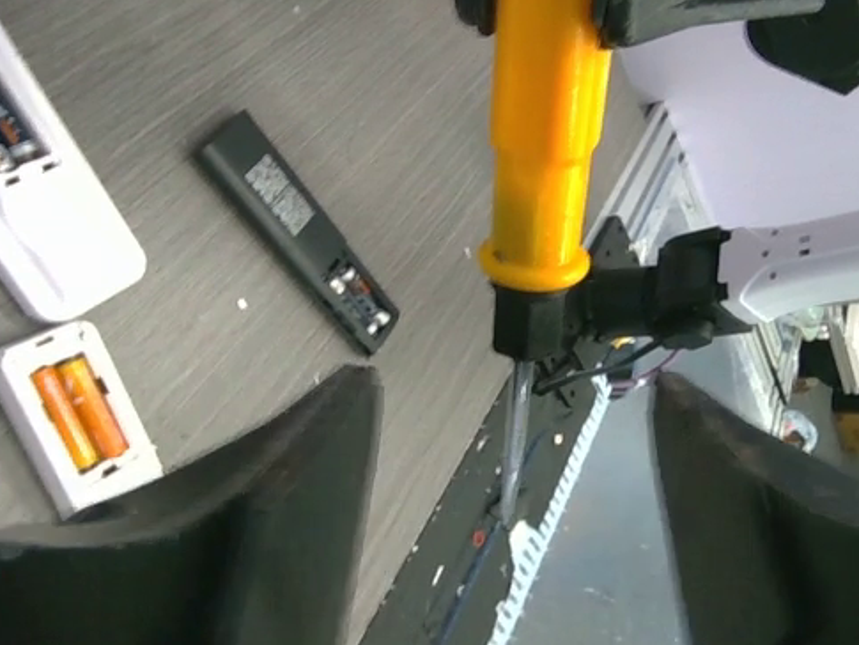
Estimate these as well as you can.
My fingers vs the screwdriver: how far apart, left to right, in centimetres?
right 0.7 cm
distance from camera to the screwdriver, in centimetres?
around 9.5 cm
